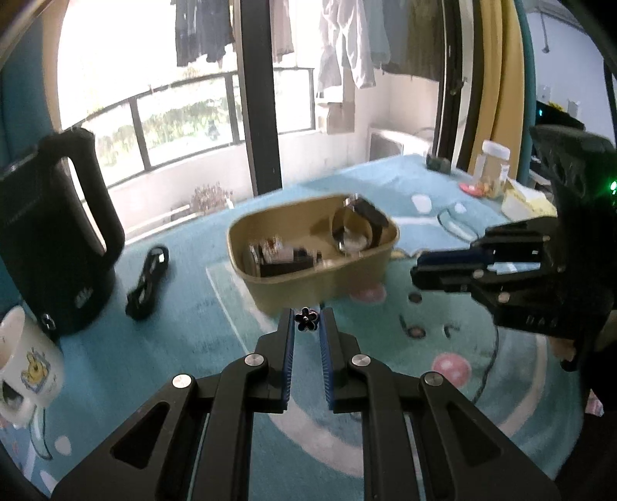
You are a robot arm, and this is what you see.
1. Figure out whether the jar near x=494, y=170 or the surface at x=273, y=320 is nearer the camera.
the surface at x=273, y=320
2. Figure out whether the blue cartoon mat near x=444, y=347 or the surface at x=176, y=119 is nearer the camera.
the blue cartoon mat near x=444, y=347
3. Figure out whether the surface at x=315, y=298 or the tan box near x=270, y=285 is nearer the camera.
the tan box near x=270, y=285
4. Figure out whether the surface at x=223, y=65 or the surface at x=333, y=148 is nearer the camera.
the surface at x=223, y=65
5. Figure out whether the surface at x=446, y=84 or the surface at x=365, y=309 is nearer the camera.
the surface at x=365, y=309
